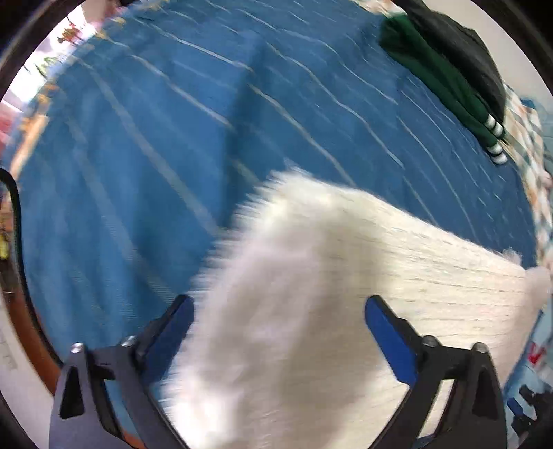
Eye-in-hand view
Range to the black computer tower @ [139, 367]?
Not found
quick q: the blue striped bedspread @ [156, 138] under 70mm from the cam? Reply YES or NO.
NO
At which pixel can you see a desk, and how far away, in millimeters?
Not in view
